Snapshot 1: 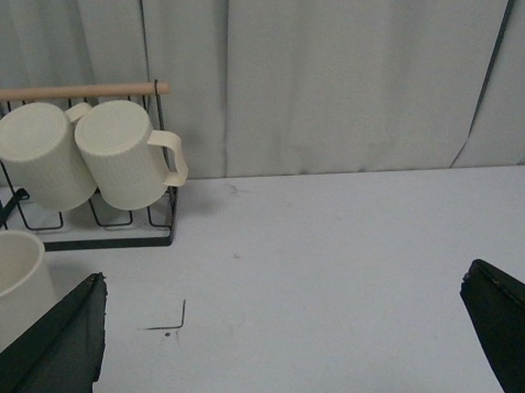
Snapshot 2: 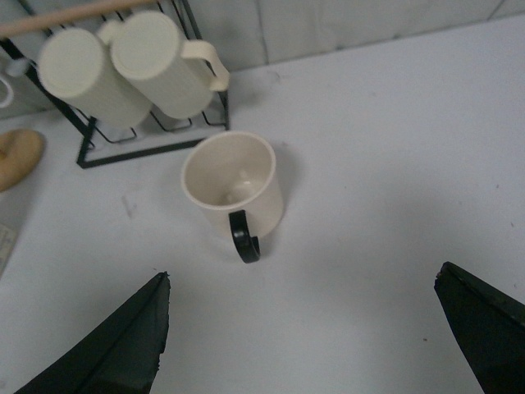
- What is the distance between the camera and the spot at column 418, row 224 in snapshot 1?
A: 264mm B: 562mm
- B
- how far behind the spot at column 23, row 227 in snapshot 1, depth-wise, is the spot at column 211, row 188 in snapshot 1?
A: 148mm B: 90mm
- B
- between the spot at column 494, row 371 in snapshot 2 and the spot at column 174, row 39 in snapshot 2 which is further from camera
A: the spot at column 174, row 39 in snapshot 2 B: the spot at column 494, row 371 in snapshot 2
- A
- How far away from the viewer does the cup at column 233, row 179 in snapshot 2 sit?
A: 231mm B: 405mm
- B
